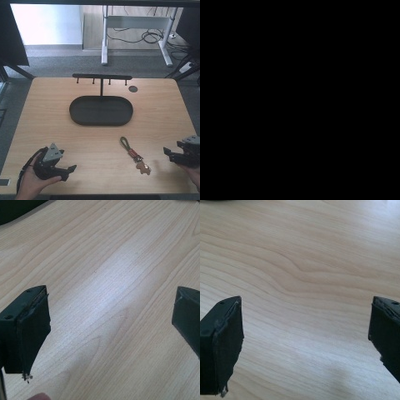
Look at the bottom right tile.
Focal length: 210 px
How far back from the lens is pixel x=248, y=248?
20.6 cm.

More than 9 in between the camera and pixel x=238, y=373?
No.

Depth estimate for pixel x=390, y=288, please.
About 18.2 cm from the camera.

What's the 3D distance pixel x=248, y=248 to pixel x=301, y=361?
Looks like 12.5 cm.

